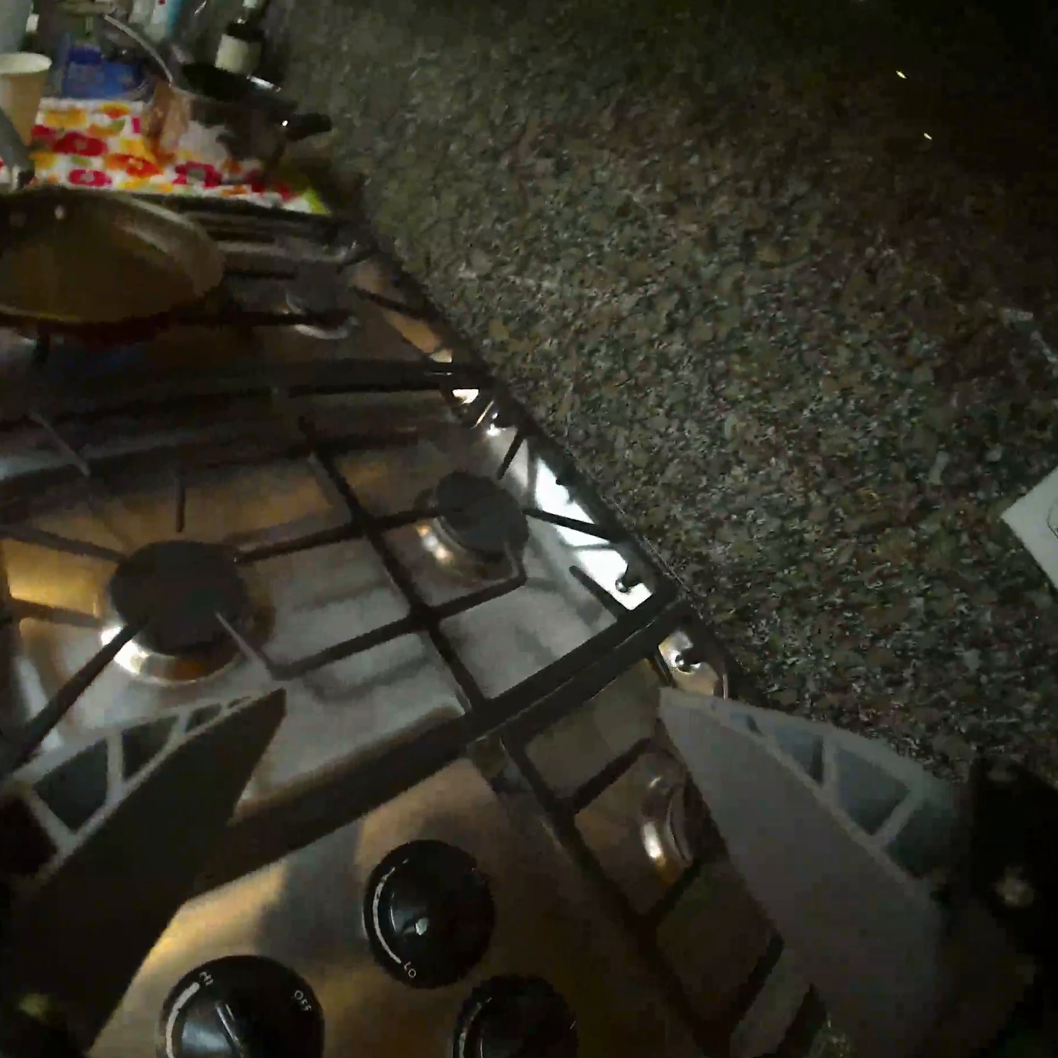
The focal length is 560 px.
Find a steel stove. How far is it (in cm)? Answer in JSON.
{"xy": [294, 493], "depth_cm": 36.8}
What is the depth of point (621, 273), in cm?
51.2
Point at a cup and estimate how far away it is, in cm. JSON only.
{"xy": [13, 77], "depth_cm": 44.0}
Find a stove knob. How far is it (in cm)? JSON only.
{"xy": [427, 901], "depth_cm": 25.1}
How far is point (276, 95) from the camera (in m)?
0.66
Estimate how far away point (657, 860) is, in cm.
32.7
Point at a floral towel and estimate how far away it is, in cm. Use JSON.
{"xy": [85, 141], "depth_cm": 59.2}
